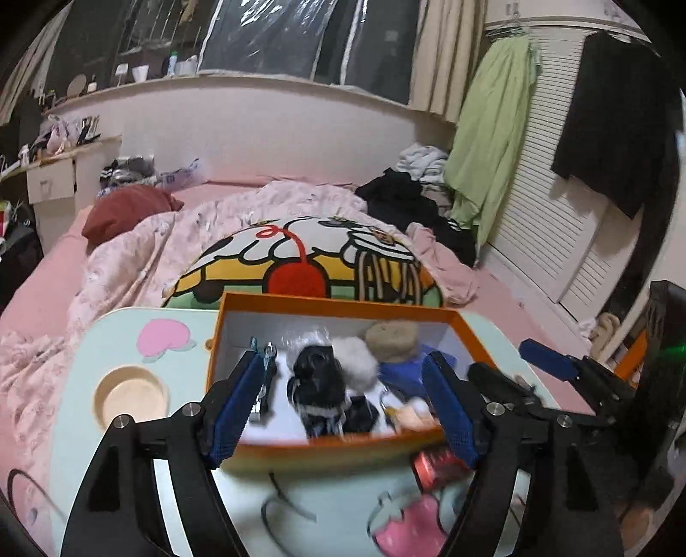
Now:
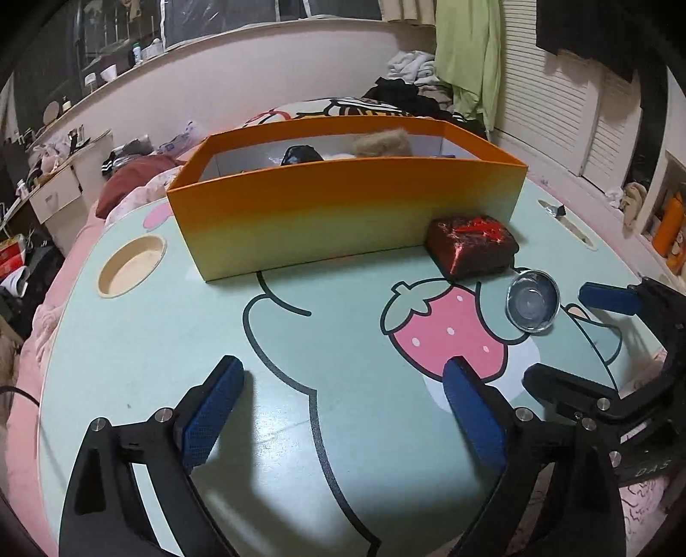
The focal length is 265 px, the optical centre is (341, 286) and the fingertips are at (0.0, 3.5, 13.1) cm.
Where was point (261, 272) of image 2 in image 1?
[274, 474]
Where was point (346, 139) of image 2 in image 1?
[362, 324]
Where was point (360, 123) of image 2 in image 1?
[380, 309]
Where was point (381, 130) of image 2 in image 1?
[396, 318]
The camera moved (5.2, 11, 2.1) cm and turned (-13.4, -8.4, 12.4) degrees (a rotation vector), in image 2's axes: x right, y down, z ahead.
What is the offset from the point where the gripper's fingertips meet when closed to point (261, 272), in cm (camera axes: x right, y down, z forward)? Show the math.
Match in image 1: (274, 474)
Lens distortion: too large to triangulate
Depth: about 16.3 cm
Right of the camera: about -5.1 cm
Down from the camera: about -0.9 cm
From the fingertips = (right, down, depth) - fingertips = (-5.1, -0.9, 16.3) - (0.0, 3.5, 13.1) = (-5.1, -4.4, 3.2) cm
Is that point where the fingertips would close? no
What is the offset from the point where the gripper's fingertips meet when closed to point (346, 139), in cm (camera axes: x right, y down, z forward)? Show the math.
Match in image 1: (362, 324)
Lens distortion: too large to triangulate
Depth: about 22.6 cm
Right of the camera: about 0.5 cm
Down from the camera: about -14.1 cm
From the fingertips = (right, down, depth) - fingertips = (0.5, -14.1, 22.6) - (0.0, 3.5, 13.1) = (0.5, -17.6, 9.5) cm
Is that point where the fingertips would close? no
